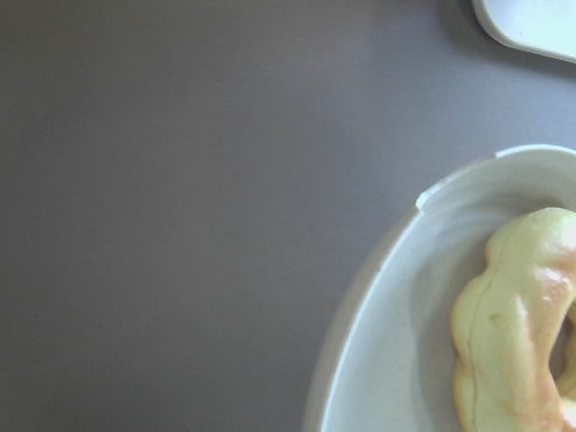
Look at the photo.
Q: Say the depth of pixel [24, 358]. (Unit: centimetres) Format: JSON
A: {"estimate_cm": 22.0}
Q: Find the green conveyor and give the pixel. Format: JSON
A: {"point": null}
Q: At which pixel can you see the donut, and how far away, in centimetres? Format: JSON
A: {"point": [539, 342], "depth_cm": 16.9}
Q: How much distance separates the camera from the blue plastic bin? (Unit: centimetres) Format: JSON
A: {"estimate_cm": null}
